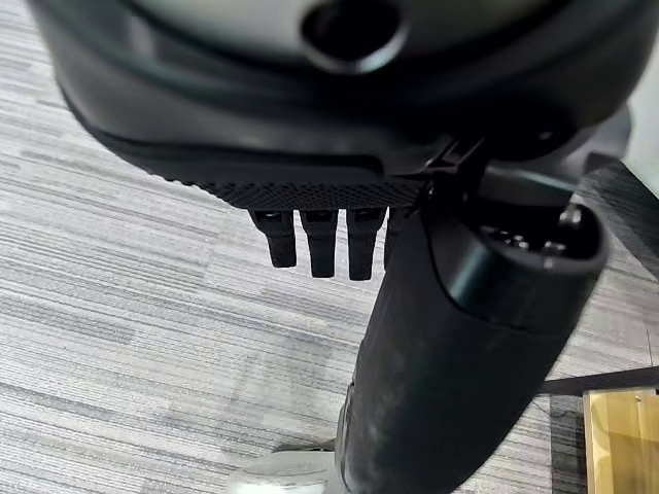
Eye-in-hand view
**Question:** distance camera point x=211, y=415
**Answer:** It's about 49.5 cm away.

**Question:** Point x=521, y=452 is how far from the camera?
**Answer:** Approximately 54.9 cm.

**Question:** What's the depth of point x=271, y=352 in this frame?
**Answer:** 54.4 cm from the camera.

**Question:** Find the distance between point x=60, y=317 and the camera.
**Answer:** Depth: 51.1 cm.

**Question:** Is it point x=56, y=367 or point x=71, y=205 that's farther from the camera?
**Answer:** Point x=71, y=205 is the more distant one.

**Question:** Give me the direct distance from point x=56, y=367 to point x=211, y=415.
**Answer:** Around 25.1 cm, point to point.

